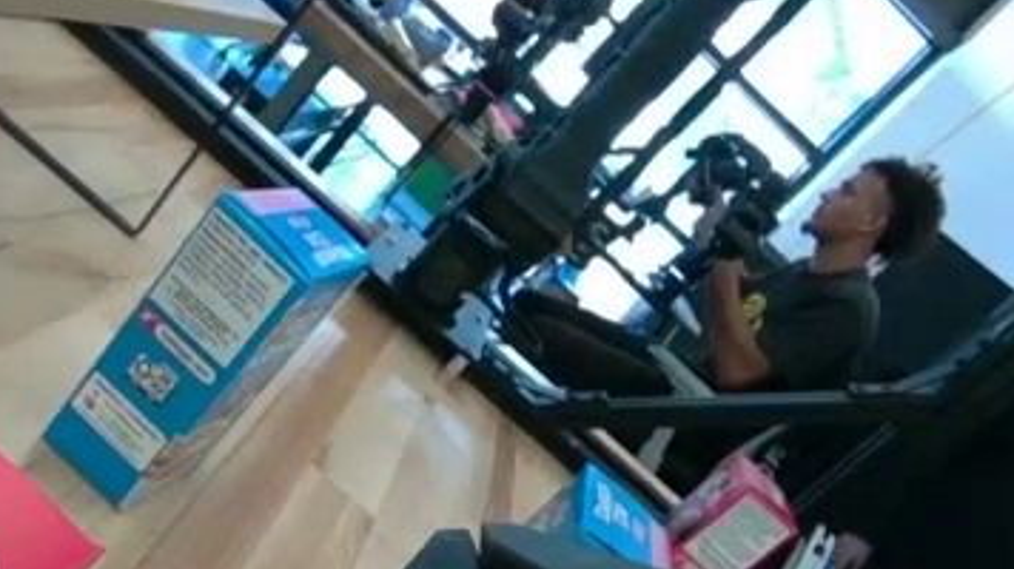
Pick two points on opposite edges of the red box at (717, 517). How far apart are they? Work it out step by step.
Actual span: about 6.7 cm
Opposite edges: (692, 492), (764, 564)
Apparent span = sqrt((764 - 692)^2 + (564 - 492)^2) = 102 px
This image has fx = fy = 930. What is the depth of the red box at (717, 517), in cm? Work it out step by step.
Distance = focal length * actual span / apparent span = 930 * 6.7 / 102 = 61.1 cm
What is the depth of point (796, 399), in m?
0.744
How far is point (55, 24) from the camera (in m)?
0.714
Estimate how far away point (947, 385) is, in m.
0.700
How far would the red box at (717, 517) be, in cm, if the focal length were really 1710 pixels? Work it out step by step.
Distance = focal length * actual span / apparent span = 1710 * 6.7 / 102 = 112.3 cm
